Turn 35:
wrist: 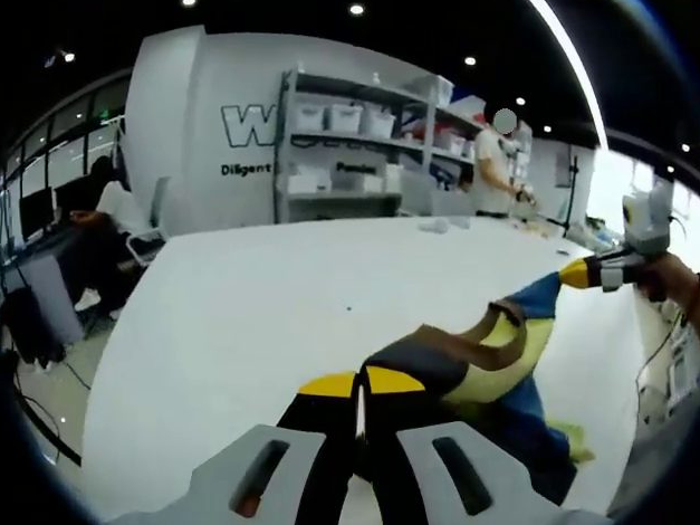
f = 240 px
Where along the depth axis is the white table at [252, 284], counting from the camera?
48.7cm

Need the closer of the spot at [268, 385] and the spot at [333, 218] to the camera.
The spot at [268, 385]

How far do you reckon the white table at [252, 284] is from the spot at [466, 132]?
374.0cm

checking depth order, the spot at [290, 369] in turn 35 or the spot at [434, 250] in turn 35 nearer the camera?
The spot at [290, 369] in turn 35

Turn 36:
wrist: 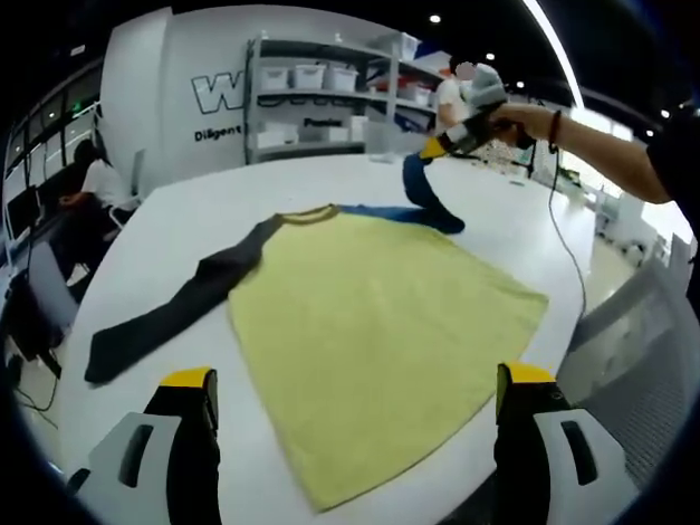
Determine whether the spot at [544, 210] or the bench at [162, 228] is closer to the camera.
The bench at [162, 228]

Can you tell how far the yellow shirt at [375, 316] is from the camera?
24.5cm

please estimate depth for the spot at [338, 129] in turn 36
222.5cm

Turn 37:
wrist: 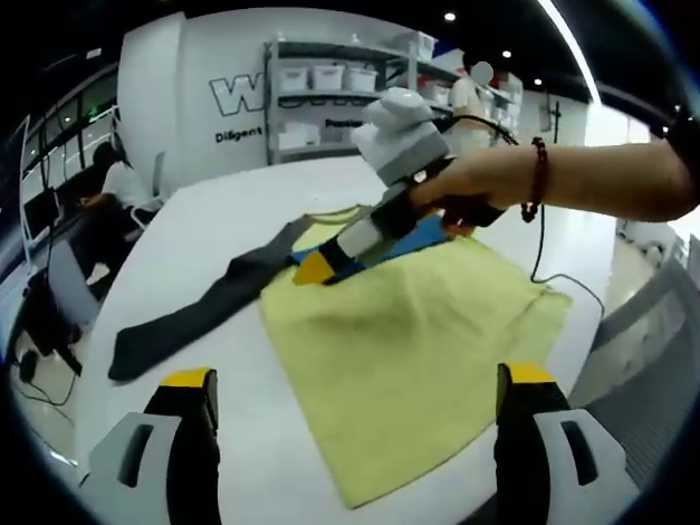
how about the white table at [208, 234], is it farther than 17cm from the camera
Yes

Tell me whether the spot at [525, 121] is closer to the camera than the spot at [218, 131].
No

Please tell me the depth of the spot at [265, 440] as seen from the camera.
13.4cm

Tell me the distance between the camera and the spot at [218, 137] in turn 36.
199.3cm

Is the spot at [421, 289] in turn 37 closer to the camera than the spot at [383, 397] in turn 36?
No

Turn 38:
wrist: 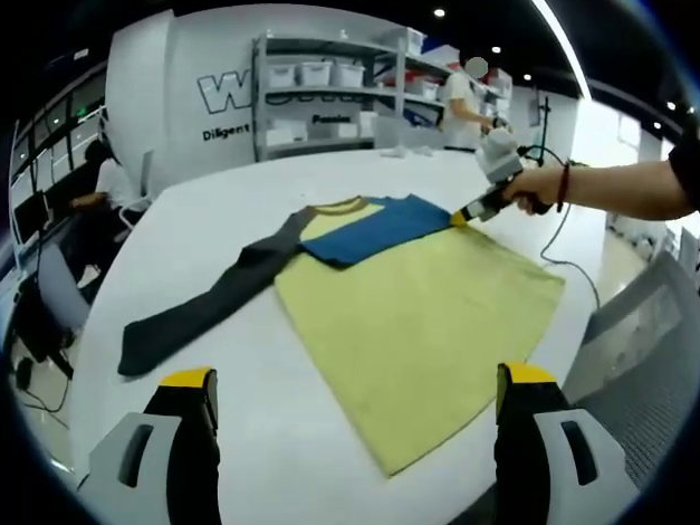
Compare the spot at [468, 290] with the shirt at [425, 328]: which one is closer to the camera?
The shirt at [425, 328]

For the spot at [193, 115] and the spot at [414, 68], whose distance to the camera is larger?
The spot at [414, 68]

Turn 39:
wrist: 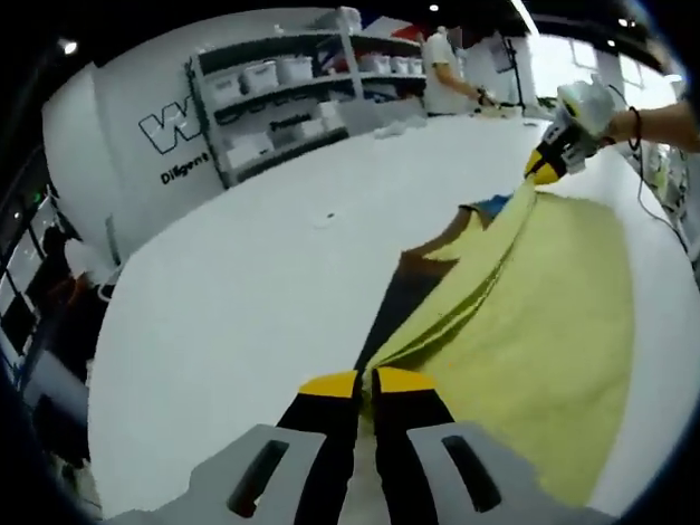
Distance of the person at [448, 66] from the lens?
105.2cm

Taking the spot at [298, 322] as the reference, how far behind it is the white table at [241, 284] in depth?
6.4cm

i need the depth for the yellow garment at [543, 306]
13.0cm

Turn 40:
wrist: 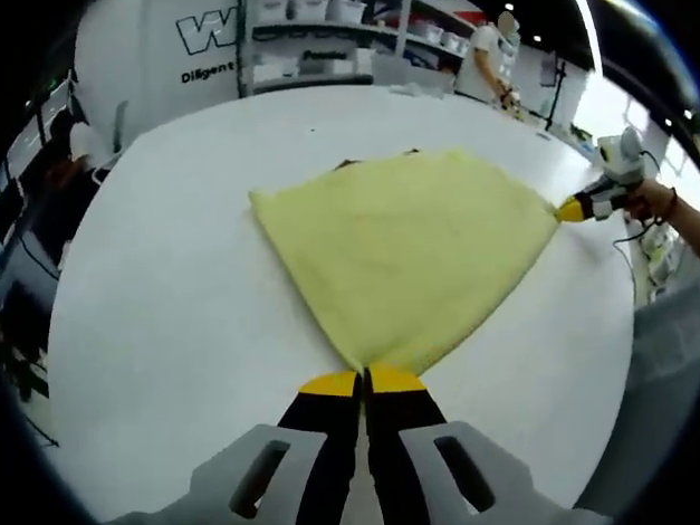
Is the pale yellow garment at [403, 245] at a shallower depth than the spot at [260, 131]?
Yes

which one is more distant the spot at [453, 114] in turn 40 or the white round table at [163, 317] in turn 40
The spot at [453, 114] in turn 40

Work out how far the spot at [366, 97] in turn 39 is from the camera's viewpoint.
272.9cm

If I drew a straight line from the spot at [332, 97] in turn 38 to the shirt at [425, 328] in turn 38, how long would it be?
302.6cm

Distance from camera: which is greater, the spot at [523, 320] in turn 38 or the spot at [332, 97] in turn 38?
The spot at [332, 97] in turn 38

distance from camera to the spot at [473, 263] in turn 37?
32.5cm

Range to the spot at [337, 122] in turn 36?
265.2cm

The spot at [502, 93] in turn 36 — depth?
22.8cm

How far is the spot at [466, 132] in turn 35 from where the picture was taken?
292.0cm

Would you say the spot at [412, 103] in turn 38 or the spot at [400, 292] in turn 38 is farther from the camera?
The spot at [412, 103] in turn 38

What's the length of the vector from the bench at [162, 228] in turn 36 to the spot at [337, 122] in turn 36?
282.6cm

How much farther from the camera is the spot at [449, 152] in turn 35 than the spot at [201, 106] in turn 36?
71.2cm

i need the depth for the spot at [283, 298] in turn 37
26.8cm

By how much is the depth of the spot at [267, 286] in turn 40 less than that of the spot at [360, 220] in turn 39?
14.4cm

